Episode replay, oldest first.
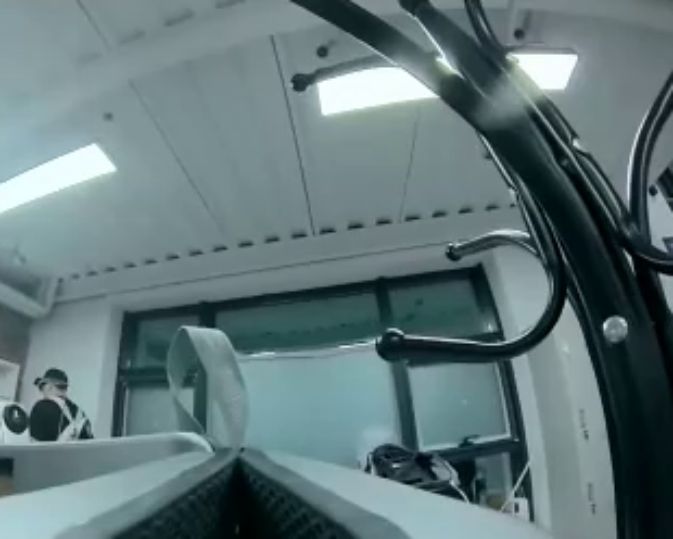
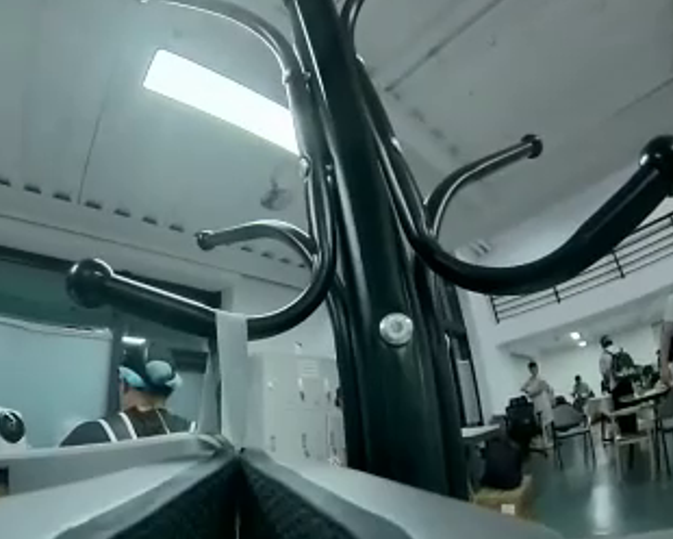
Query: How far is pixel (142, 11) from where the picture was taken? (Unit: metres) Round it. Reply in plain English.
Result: 1.1 m from the camera.
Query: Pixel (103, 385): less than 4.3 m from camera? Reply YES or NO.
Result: YES
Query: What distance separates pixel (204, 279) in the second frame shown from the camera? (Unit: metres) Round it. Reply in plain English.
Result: Approximately 2.9 m.
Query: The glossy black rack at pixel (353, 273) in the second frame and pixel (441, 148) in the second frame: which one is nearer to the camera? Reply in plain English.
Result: Should be the glossy black rack at pixel (353, 273) in the second frame.
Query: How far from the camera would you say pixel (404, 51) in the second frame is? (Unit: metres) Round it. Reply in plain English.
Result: Around 1.6 m.
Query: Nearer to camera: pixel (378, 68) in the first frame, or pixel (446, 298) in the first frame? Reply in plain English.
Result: Pixel (378, 68) in the first frame is the nearer one.
